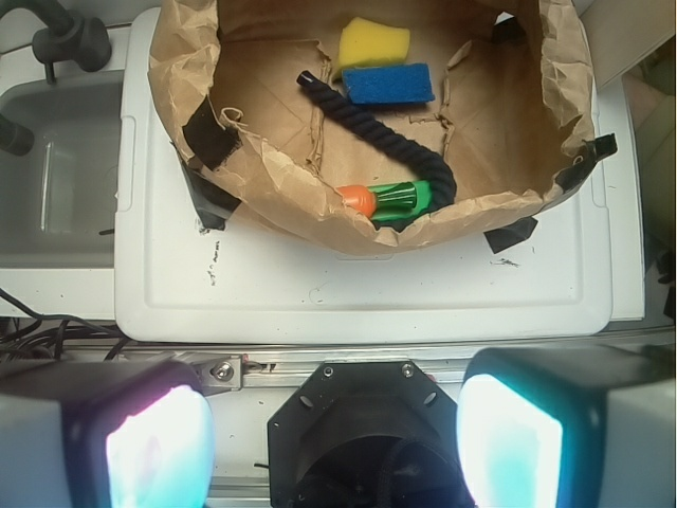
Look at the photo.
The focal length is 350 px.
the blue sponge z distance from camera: 26 cm
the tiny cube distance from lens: tiny cube not visible
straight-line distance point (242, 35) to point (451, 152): 20 cm
